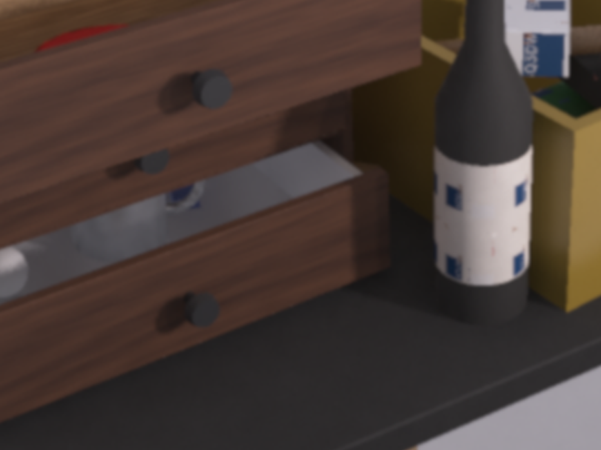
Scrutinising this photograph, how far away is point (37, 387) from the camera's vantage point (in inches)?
47.26

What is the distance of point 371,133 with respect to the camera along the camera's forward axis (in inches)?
57.22

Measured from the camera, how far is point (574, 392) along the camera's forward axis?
100.56 inches

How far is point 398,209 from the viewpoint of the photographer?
56.67 inches

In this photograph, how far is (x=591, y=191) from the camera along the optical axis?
1245mm

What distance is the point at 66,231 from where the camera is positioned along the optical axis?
141.3cm

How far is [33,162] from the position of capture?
1051mm

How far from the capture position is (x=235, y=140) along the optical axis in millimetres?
1276

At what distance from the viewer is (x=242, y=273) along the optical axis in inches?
49.52
